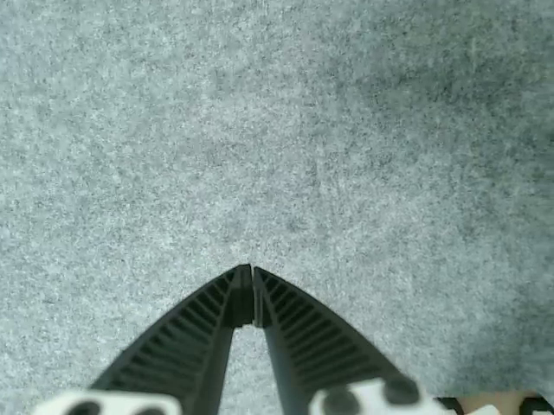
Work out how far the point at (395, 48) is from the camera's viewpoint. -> 21.5 cm.
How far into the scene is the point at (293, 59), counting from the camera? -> 22.6 cm.
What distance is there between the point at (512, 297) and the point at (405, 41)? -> 15.4 cm.
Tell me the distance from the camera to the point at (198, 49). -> 23.4 cm.
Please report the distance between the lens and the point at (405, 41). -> 21.4 cm.
